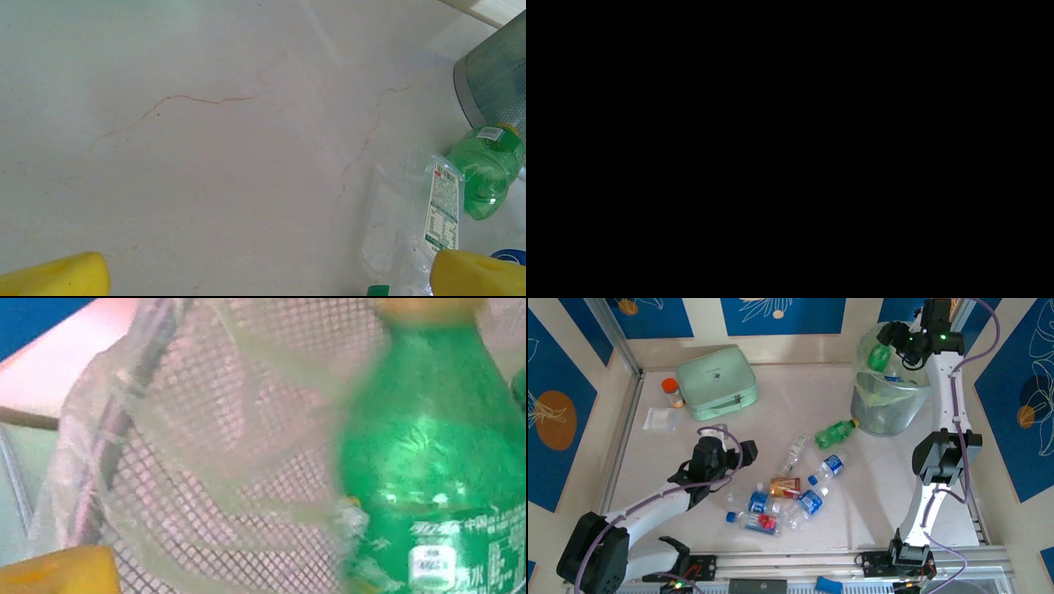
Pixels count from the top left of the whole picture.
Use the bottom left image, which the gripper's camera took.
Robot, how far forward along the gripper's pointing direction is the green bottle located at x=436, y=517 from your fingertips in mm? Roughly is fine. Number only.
36
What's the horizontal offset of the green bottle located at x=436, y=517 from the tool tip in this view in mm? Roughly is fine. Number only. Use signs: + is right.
24
